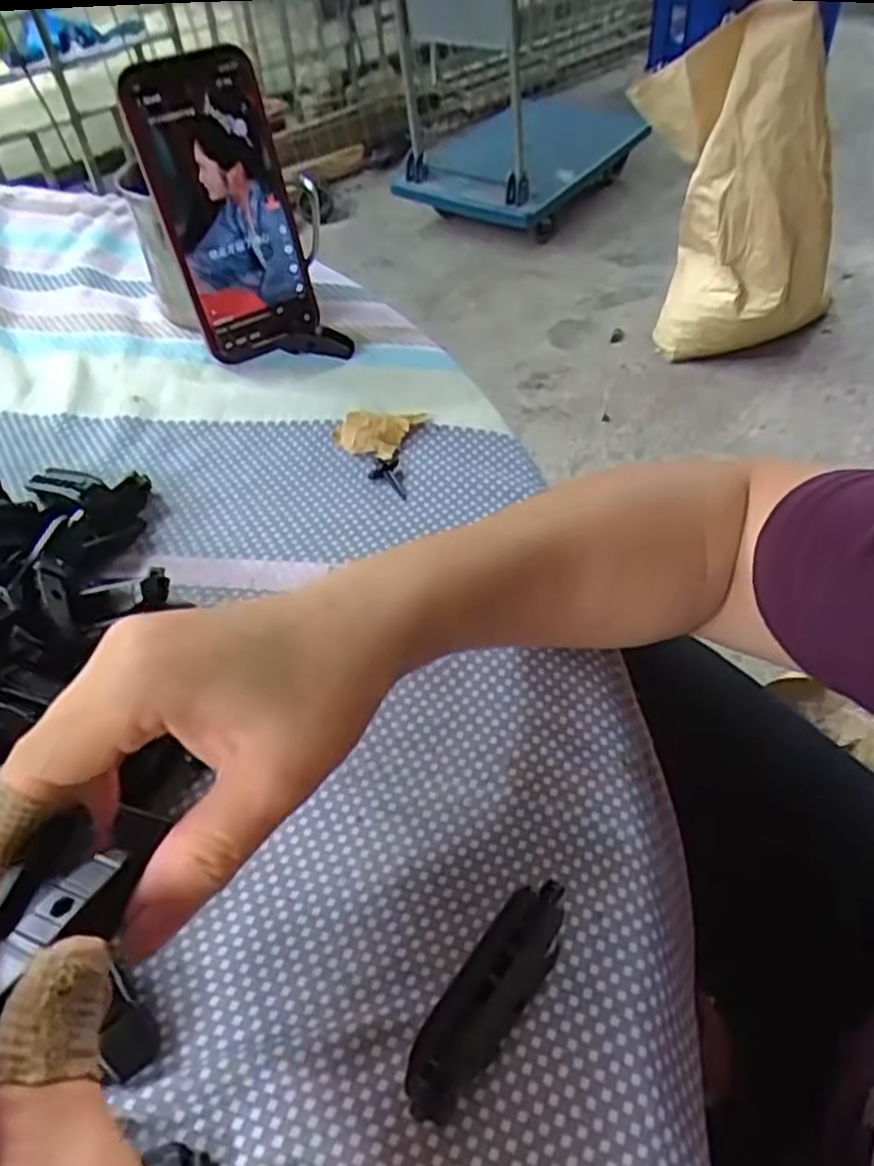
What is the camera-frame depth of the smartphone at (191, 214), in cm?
45.5
